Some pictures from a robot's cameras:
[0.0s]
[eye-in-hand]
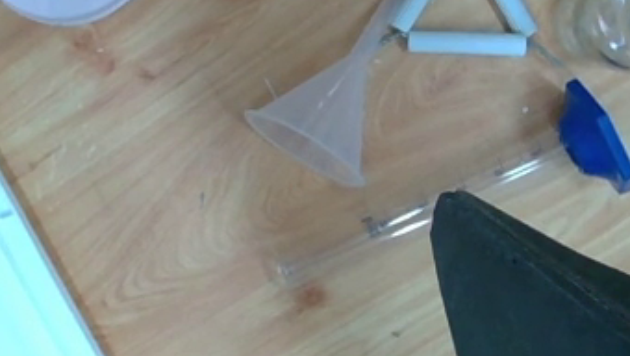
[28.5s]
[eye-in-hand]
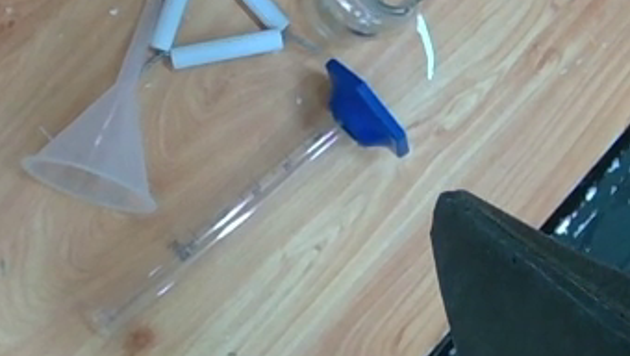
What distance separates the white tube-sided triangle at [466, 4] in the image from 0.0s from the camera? ~40.0cm
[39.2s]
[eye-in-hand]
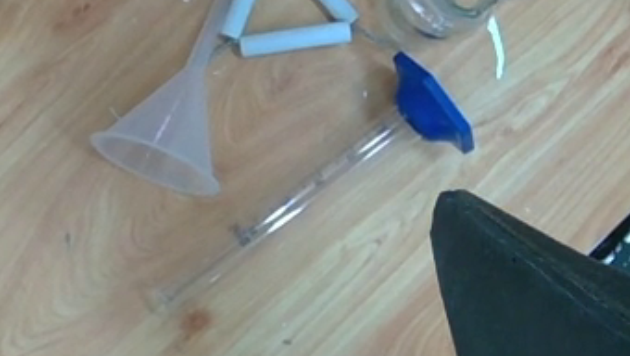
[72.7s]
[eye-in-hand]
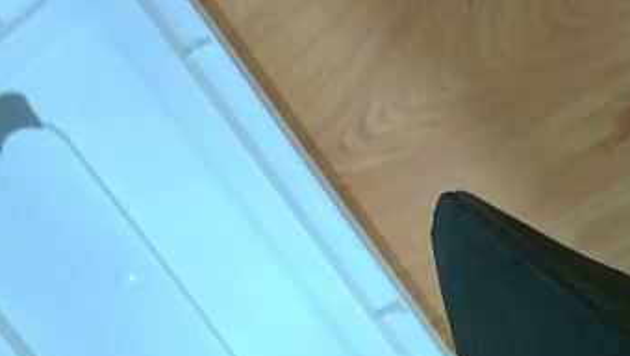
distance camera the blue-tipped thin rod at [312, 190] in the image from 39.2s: ~41.1cm
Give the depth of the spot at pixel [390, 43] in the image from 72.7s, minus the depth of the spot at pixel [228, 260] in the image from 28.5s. -9.8cm
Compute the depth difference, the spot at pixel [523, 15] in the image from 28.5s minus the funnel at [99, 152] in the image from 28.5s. ~8.4cm
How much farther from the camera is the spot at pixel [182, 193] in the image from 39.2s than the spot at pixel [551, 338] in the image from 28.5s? 29.6cm
